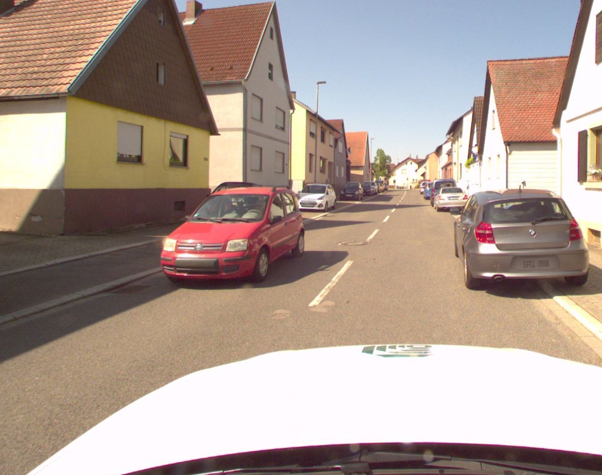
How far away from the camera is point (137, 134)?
14.8 meters

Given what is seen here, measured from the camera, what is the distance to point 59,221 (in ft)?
40.5

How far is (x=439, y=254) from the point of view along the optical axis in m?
8.96

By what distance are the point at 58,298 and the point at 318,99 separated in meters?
24.5

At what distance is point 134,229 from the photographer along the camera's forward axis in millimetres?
13809

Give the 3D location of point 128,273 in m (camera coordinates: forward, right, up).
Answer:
(8.39, -2.86, -0.56)

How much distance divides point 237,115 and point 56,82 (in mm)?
10644

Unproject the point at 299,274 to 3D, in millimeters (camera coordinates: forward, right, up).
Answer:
(7752, 60, -622)

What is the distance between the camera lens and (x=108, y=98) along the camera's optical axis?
1334 cm

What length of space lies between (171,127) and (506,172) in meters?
13.7

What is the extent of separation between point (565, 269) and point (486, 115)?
66.2 feet

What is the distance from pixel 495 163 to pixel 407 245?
42.6ft

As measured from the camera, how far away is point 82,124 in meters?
12.7

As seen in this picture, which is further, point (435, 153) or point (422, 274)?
point (435, 153)

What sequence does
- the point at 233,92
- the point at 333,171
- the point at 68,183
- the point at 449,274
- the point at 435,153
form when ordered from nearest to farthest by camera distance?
the point at 449,274
the point at 68,183
the point at 233,92
the point at 333,171
the point at 435,153

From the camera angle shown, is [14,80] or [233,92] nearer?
[14,80]

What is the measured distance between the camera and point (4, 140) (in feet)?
43.0

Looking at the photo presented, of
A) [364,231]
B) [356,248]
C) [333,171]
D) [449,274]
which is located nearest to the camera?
[449,274]

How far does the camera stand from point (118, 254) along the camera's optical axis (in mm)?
10227

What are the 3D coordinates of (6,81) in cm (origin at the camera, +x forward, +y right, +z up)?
(1325, -782, 432)

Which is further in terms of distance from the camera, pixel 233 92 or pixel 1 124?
pixel 233 92

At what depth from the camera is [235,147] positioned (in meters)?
22.4

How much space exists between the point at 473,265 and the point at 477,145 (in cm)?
2264
